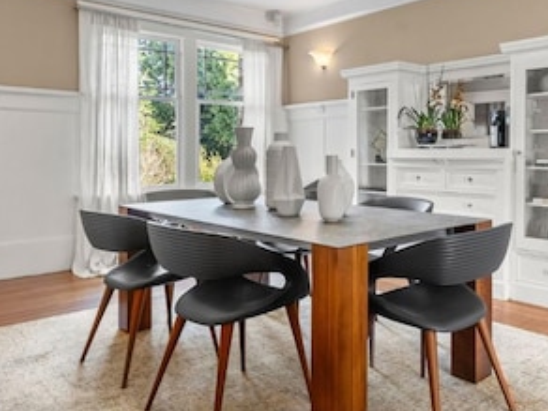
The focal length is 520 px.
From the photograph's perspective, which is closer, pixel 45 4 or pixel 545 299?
pixel 545 299

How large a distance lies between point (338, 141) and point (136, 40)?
7.18 feet

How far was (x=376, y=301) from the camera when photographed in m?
2.03

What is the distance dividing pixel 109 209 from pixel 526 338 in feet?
12.5

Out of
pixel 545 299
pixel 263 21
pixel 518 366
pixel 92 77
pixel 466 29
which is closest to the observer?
pixel 518 366

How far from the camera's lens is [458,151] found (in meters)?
3.82

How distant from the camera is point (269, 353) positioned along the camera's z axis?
9.36 ft

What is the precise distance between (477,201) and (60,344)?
2826 mm

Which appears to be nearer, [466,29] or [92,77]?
[466,29]

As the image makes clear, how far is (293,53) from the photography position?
617 cm

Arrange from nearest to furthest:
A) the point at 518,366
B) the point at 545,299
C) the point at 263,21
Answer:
1. the point at 518,366
2. the point at 545,299
3. the point at 263,21

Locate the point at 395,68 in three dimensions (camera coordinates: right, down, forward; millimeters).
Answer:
(1082, -1213, 4413)

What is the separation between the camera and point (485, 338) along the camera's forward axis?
79.2 inches

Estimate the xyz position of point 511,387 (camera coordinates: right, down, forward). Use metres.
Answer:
(1.08, 0.82, 2.24)

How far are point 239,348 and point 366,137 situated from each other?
8.98ft

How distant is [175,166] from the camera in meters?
5.75

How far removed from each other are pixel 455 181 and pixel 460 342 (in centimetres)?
183

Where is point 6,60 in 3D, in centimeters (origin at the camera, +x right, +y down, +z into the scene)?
(-216, -123, 486)

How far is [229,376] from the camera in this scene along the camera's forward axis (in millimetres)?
2619

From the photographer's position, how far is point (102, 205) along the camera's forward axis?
203 inches

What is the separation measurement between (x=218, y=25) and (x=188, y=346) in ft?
12.5

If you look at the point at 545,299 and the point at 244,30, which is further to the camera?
the point at 244,30

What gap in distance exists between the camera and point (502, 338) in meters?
2.81
